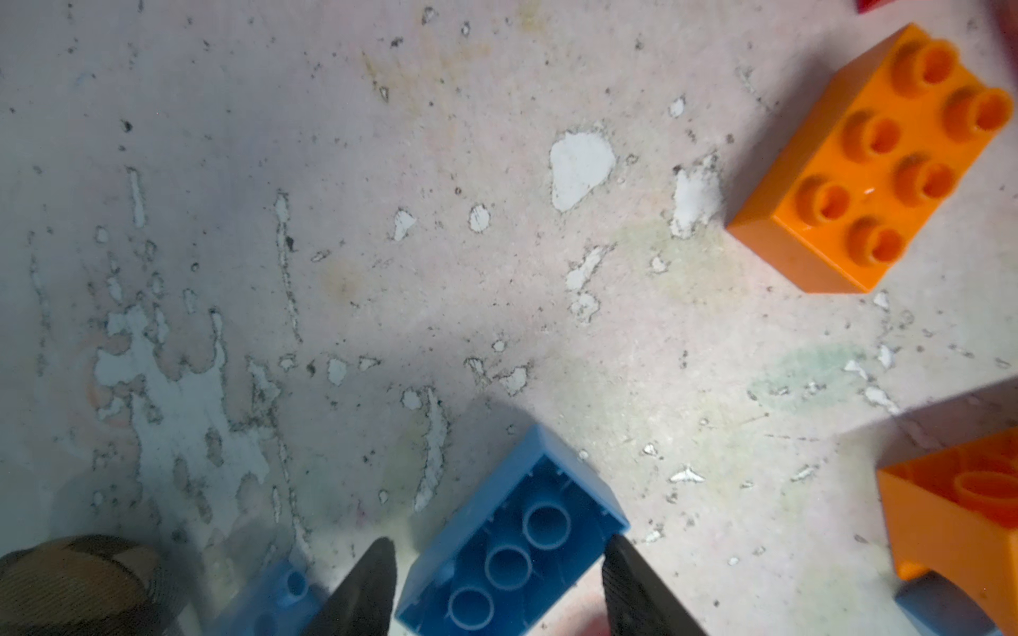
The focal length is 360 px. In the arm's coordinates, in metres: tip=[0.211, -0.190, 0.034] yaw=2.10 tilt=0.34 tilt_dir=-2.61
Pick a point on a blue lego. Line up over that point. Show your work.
Blue lego: pixel (521, 541)
Spot straight below the gripper: (497, 542)
Error right in the image ≈ 0.007 m
Error up in the image ≈ 0.002 m
Image right, in the arm's axes = (cos(yaw), sin(yaw)) = (cos(2.10), sin(2.10)) = (-0.505, 0.863)
Image up, in the arm's axes = (-sin(yaw), cos(yaw)) = (-0.863, -0.505)
Move = error right × image right + error up × image up = 0.007 × (-0.505, 0.863) + 0.002 × (-0.863, -0.505) = (-0.005, 0.005) m
Goal = tip + move = (0.211, -0.190) + (-0.005, 0.005) = (0.206, -0.185) m
Distance to move = √((-0.005)² + 0.005²) = 0.007 m
Already lined up (within 0.02 m)? 0.007 < 0.02, so yes
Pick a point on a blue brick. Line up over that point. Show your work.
Blue brick: pixel (277, 603)
Spot straight below the gripper: (497, 542)
Error right in the image ≈ -0.069 m
Error up in the image ≈ -0.028 m
Image right, in the arm's axes = (cos(yaw), sin(yaw)) = (cos(2.10), sin(2.10)) = (-0.505, 0.863)
Image up, in the arm's axes = (-sin(yaw), cos(yaw)) = (-0.863, -0.505)
Move = error right × image right + error up × image up = -0.069 × (-0.505, 0.863) + (-0.028) × (-0.863, -0.505) = (0.059, -0.045) m
Goal = tip + move = (0.211, -0.190) + (0.059, -0.045) = (0.270, -0.235) m
Distance to move = √(0.059² + (-0.045)²) = 0.074 m
Already lined up (within 0.02 m)? 0.074 ≥ 0.02, so no
